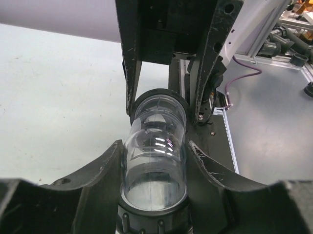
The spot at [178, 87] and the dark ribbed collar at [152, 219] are 20 inches apart.
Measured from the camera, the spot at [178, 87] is 23 inches away.
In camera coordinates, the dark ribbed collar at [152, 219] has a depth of 4 inches.
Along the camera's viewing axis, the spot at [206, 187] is 3 inches out.
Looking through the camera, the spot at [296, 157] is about 19 inches away.
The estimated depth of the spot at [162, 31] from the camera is 7 inches.
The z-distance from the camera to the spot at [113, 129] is 18 inches.
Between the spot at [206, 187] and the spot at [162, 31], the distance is 6 inches.
